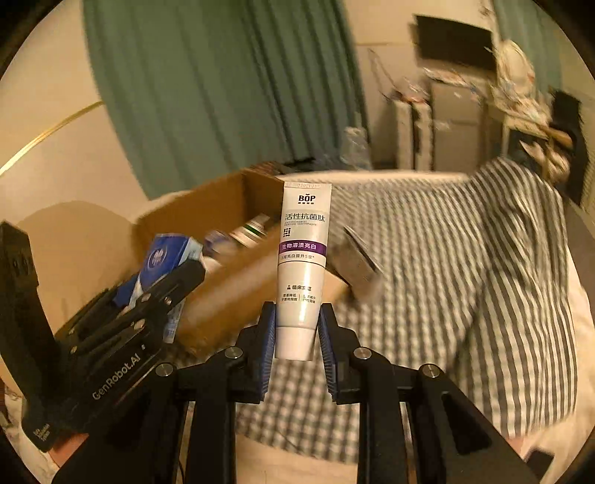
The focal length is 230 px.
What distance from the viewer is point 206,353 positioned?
1.009ft

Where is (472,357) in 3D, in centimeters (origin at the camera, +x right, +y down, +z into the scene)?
(21.2, 13.1, 19.5)

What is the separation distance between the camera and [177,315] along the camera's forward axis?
0.474 feet

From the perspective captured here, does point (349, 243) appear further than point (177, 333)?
Yes

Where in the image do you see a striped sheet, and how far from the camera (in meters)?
(464,242), 0.352 meters

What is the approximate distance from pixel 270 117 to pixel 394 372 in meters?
2.350

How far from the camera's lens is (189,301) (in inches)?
9.09

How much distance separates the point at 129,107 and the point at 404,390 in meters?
1.268

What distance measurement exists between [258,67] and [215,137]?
3.342ft

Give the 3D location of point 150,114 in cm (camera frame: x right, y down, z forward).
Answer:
(-74.3, -67.9, 82.8)

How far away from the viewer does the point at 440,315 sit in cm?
28.3

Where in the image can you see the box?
(222,208)

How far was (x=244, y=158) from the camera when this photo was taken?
1595mm

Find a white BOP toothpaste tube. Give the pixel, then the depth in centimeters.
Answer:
(303,260), 12.4 centimeters

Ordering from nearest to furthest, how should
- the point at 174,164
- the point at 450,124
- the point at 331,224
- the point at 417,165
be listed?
1. the point at 331,224
2. the point at 174,164
3. the point at 450,124
4. the point at 417,165

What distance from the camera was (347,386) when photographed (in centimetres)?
6.8

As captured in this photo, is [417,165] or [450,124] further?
[417,165]

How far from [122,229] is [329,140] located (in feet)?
6.604

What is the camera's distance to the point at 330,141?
2.072 metres

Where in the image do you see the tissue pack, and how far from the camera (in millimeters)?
[163, 256], 145 millimeters

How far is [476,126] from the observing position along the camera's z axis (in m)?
1.139
